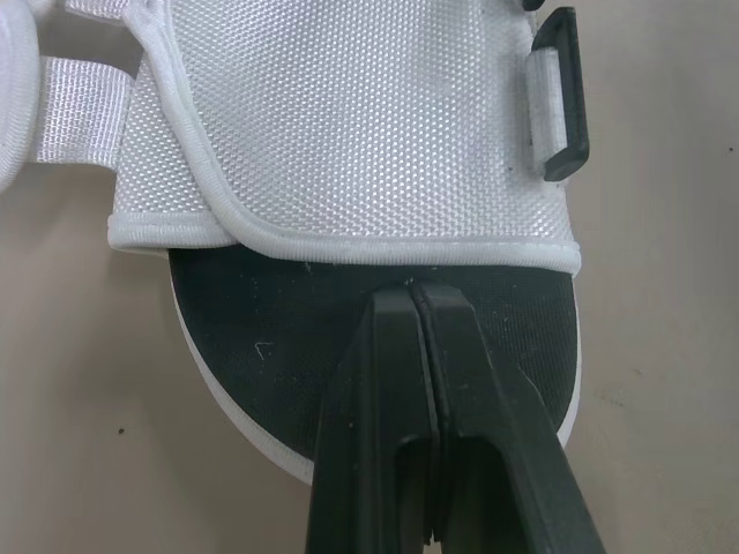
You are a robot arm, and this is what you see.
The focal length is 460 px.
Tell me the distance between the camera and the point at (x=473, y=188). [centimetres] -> around 10.0 centimetres
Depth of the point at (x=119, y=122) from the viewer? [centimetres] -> around 11.2 centimetres
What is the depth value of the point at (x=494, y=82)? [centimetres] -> around 11.0 centimetres
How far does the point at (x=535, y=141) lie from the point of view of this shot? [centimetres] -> around 10.2 centimetres
